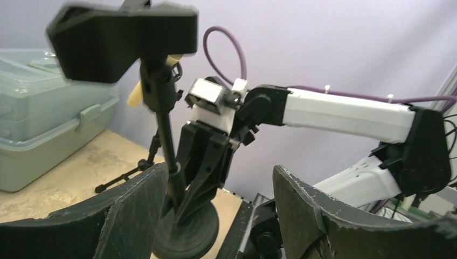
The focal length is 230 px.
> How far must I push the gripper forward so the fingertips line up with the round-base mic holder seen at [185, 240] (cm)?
1.8 centimeters
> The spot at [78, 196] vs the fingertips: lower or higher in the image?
lower
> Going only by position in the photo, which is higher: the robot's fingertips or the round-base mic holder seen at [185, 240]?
the robot's fingertips
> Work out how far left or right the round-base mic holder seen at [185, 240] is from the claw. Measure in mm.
56 millimeters to the left
